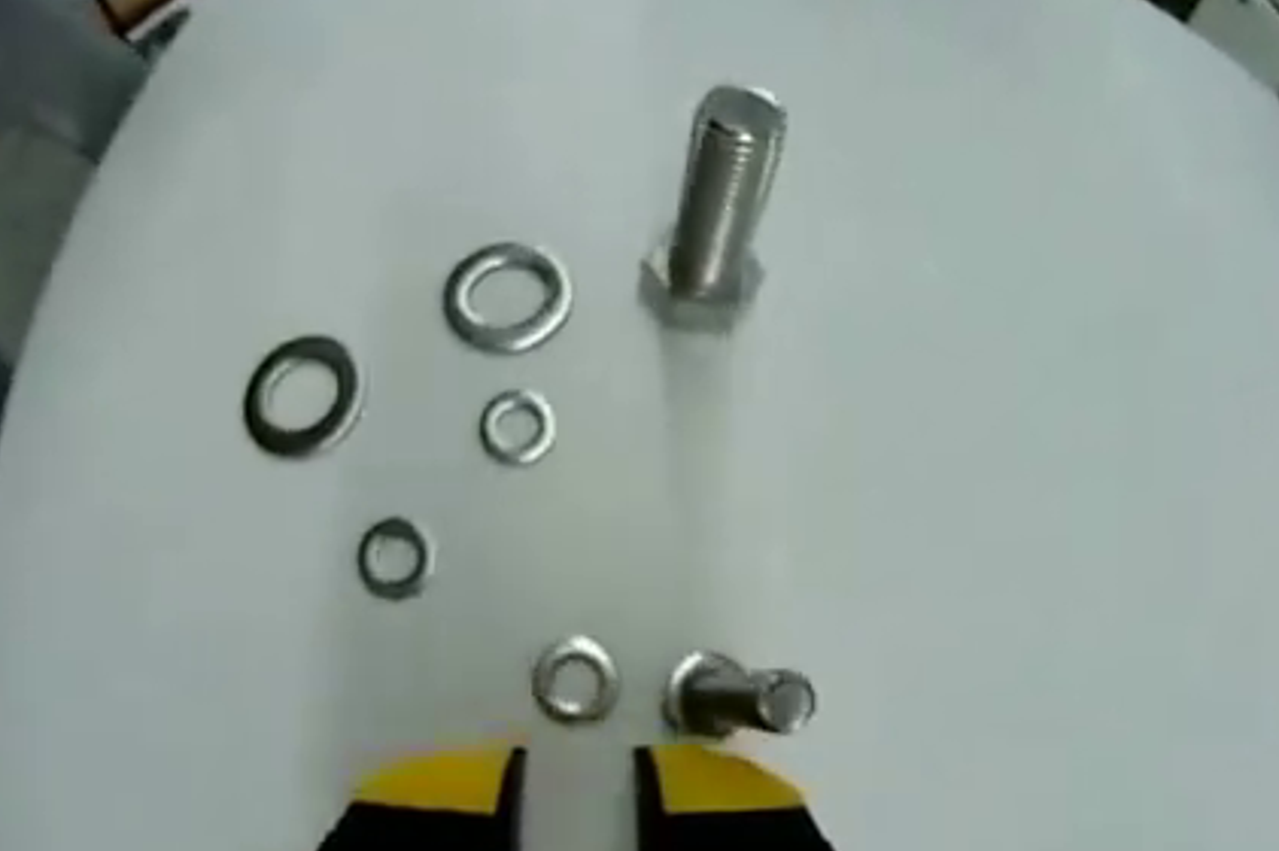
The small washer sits 0.14 m from the camera.
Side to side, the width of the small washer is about 0.02 m.
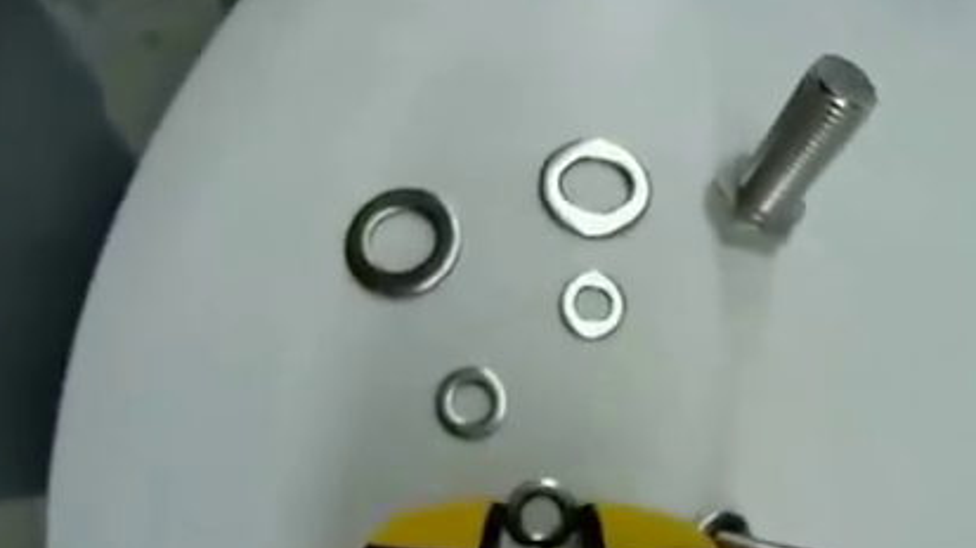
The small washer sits 0.12 m from the camera.
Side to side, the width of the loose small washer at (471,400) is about 0.02 m.
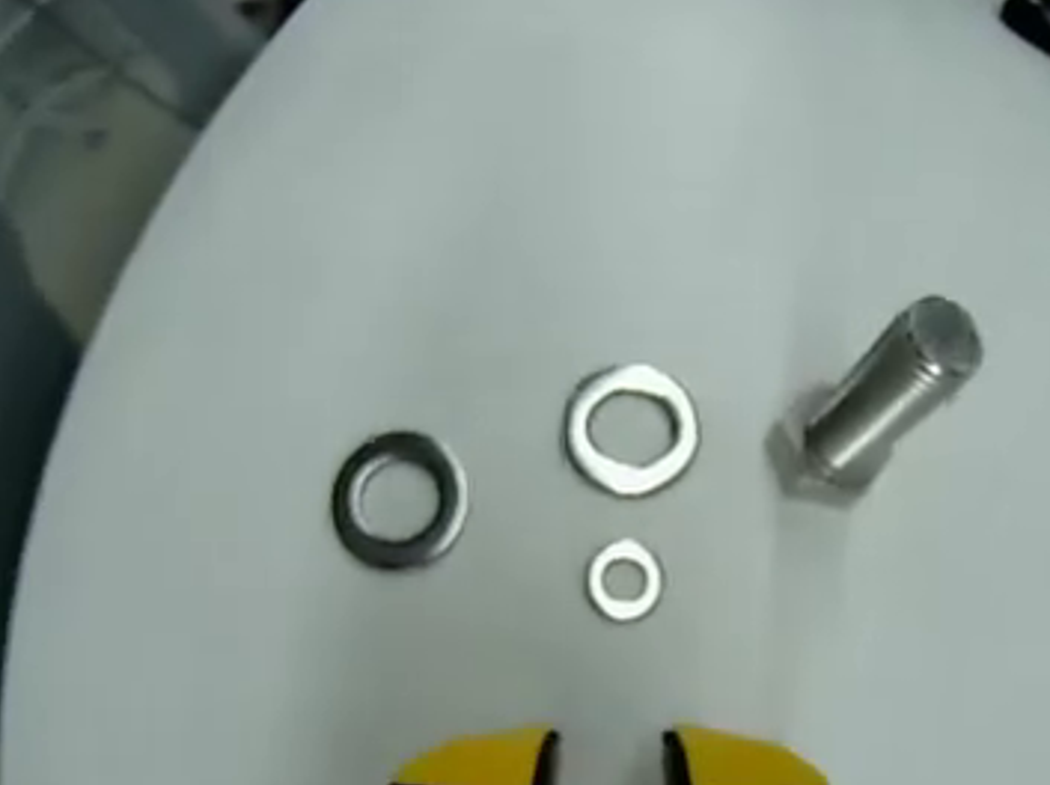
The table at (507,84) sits 0.21 m from the camera.
